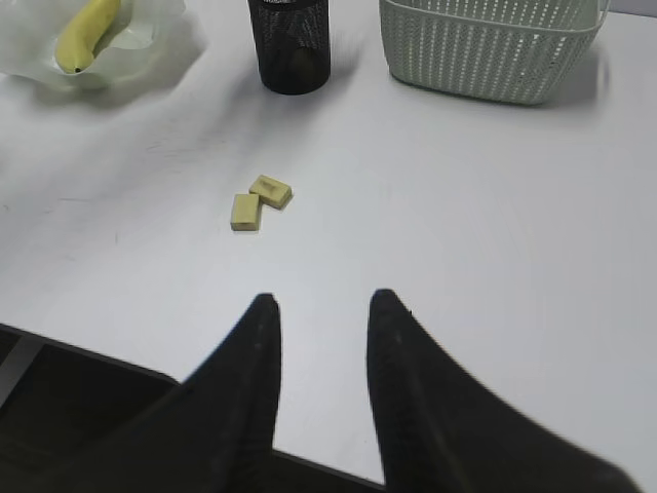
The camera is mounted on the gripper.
Estimate depth: the point at (245, 29). Measure in cm. Roughly is fine. Say it as you would aloud. fifty-eight centimetres
Say whether the point at (568, 179) sits closer to the lens than the point at (293, 459) does. Return a boolean. false
Compute the depth of the point at (619, 57) in camera coordinates. Measure in cm. Roughly is fine. Say it as you would aloud. fifty-two centimetres
I'm checking: the point at (298, 291) further than 80 centimetres from the camera? Return a boolean. false
Is the camera more than 100 centimetres away from the point at (248, 179)? Return a boolean. false
Please tell me the depth of the point at (70, 47) as seen from the camera. Measure in cm. Roughly is fine. Say it as you would aloud. fifty-two centimetres
Find the real distance, not the image one, between the point at (70, 47) and the point at (619, 57). Measure in cm. Roughly is fine. Say it as you would aloud. fifty-six centimetres
